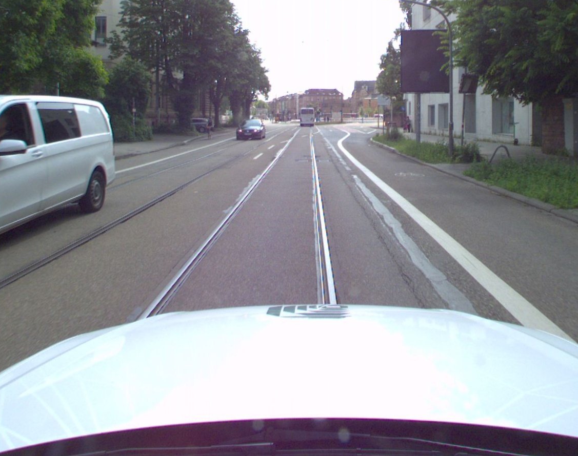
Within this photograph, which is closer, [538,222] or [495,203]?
[538,222]

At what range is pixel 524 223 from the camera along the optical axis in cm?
737

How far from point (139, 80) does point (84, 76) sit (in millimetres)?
13126

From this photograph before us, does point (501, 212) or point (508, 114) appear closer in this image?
point (501, 212)

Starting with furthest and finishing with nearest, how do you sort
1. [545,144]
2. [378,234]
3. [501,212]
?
[545,144]
[501,212]
[378,234]

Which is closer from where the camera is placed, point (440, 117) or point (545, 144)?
point (545, 144)

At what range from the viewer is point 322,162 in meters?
17.3

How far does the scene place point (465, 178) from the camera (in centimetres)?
1297

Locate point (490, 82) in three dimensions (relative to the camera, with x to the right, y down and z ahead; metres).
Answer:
(8.03, -5.71, 18.96)

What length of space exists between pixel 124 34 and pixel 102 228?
1570 inches

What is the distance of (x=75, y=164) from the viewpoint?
24.4 feet

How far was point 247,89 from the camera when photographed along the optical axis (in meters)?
70.4

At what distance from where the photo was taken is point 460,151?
703 inches

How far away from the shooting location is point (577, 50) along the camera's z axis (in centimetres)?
1289

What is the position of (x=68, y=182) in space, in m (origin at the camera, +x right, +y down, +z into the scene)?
(-3.21, -0.68, 7.36)

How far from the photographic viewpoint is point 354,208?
852 cm

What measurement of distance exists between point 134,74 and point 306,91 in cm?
4820

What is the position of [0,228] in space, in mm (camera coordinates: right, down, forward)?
(-3215, -29, 5756)

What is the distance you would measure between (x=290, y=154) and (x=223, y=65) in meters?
23.4

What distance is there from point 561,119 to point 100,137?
632 inches

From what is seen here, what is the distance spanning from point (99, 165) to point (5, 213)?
2.53 meters

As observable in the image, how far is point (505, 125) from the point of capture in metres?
28.4

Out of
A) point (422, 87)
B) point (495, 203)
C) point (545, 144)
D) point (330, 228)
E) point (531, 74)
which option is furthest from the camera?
point (422, 87)
